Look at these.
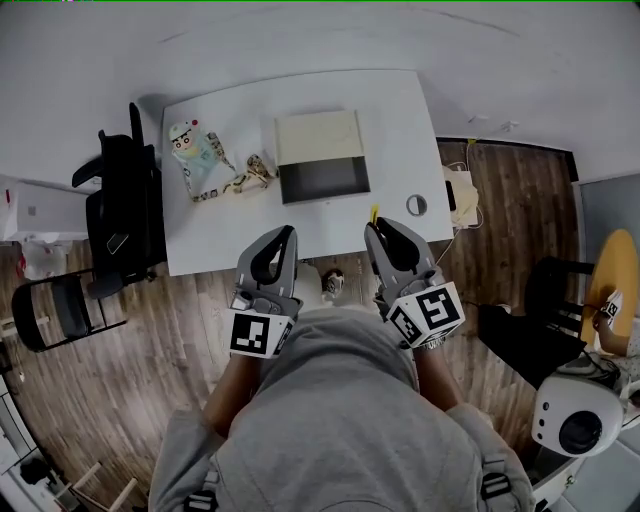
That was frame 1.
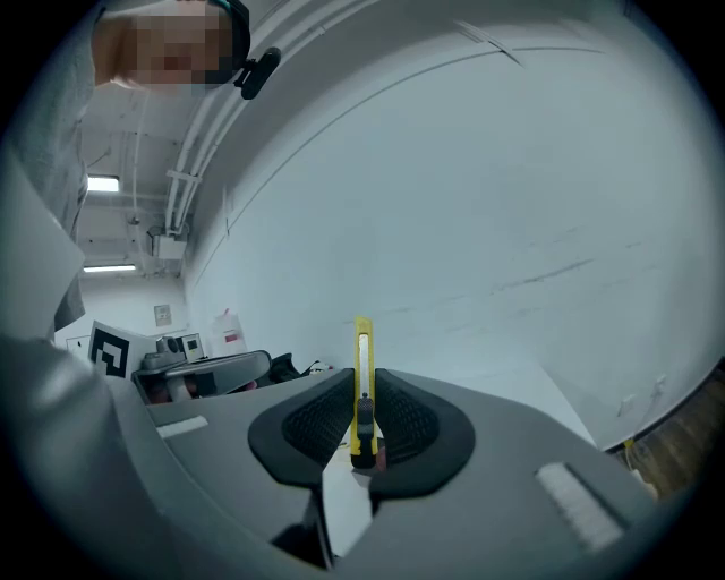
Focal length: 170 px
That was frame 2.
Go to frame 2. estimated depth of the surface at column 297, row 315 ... 90.5 centimetres
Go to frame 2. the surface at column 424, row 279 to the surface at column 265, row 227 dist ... 107.5 centimetres
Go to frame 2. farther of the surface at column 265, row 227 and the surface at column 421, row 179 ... the surface at column 265, row 227
